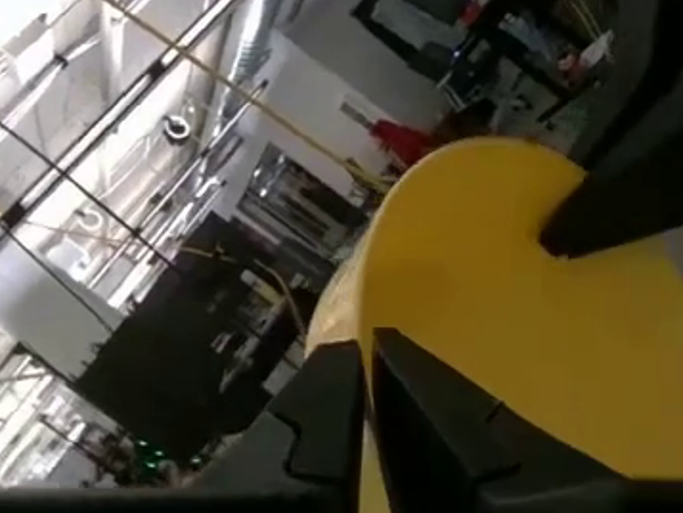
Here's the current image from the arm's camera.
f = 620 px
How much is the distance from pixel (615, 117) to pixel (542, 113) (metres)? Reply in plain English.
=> Best guess: 4.77 m.
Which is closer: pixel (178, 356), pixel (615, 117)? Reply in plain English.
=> Pixel (615, 117) is closer to the camera.
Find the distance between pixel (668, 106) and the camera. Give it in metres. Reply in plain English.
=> The camera is 0.16 m from pixel (668, 106).
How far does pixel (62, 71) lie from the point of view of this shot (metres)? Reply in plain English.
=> Close to 3.67 m.
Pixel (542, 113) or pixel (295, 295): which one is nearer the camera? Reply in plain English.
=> That's pixel (295, 295).
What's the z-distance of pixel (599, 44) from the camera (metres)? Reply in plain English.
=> Approximately 4.02 m.
